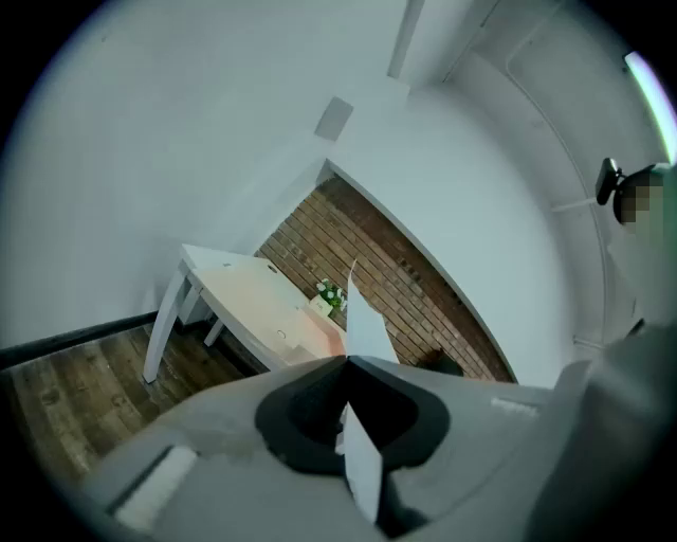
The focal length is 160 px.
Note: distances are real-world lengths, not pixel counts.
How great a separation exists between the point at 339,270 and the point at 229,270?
584 millimetres

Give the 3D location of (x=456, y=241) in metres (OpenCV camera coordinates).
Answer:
(0.634, -0.181, 0.768)

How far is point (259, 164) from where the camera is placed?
1.863 feet

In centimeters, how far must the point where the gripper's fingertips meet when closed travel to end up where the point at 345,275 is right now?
81.3

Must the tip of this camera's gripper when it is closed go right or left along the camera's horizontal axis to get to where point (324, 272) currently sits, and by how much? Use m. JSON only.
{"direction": "left", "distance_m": 0.111}

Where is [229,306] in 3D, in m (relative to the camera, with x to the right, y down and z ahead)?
(-0.261, 0.074, 0.321)

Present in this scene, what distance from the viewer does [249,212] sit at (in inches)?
27.52

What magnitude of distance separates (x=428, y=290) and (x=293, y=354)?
87.8cm

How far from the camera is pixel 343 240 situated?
91.6 centimetres

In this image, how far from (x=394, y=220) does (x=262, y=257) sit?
0.79 meters

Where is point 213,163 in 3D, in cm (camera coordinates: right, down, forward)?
(-44.5, -38.4, 39.7)

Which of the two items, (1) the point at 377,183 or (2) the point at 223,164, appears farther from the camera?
(1) the point at 377,183

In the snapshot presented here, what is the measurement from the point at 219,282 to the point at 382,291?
80.4 cm

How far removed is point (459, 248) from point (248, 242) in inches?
47.03

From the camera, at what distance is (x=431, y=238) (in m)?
0.78

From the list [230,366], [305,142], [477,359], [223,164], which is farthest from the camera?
[477,359]

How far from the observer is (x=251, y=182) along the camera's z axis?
59.8 centimetres

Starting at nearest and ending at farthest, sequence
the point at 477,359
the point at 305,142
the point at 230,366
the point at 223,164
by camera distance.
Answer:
the point at 223,164 < the point at 305,142 < the point at 230,366 < the point at 477,359

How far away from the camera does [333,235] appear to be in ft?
3.00

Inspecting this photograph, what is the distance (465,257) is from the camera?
77.6cm

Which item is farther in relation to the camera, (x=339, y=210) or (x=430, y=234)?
(x=339, y=210)

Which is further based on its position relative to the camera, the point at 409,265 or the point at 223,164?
the point at 409,265

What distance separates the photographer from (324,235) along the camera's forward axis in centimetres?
91.2

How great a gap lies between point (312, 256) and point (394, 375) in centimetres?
87.8

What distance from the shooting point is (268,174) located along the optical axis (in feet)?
2.12

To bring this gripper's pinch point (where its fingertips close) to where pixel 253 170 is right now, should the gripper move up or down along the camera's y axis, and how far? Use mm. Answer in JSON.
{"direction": "up", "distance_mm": 498}

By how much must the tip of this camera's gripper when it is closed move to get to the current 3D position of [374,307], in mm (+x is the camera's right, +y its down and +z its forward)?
(189, 145, 820)
